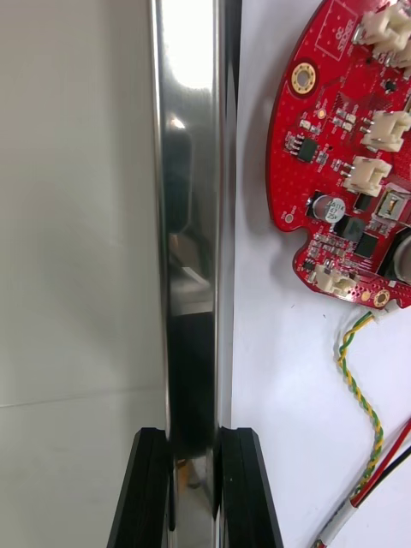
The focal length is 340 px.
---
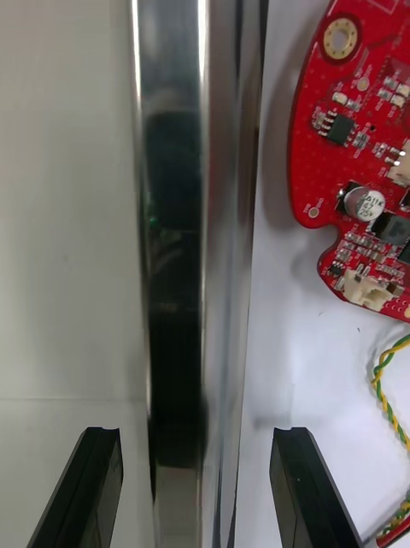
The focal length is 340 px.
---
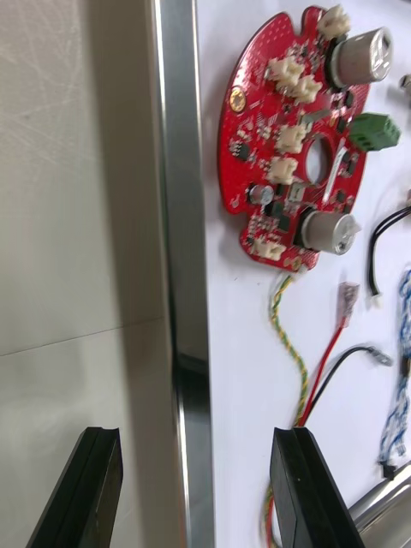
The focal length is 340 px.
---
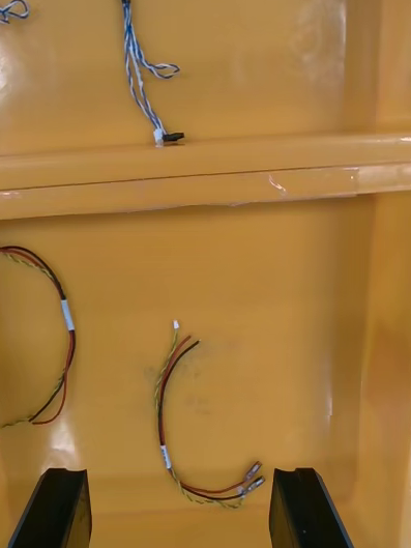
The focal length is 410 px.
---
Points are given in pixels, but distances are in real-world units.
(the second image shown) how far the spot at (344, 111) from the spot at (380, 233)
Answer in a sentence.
The direct distance between the spot at (344, 111) and the spot at (380, 233) works out to 2.6 cm.
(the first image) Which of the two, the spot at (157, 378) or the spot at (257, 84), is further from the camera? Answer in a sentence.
Of the spot at (157, 378) and the spot at (257, 84), the one sitting further away is the spot at (157, 378).
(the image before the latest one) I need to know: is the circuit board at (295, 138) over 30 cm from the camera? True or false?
false
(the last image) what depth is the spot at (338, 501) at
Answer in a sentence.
Looking through the camera, the spot at (338, 501) is about 36.2 cm away.
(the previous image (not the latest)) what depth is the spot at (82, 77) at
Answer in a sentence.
The estimated depth of the spot at (82, 77) from the camera is 9.6 cm.
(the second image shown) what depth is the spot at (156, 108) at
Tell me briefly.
The scene depth at the spot at (156, 108) is 4.8 cm.
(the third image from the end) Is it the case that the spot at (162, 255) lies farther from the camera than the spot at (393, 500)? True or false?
false
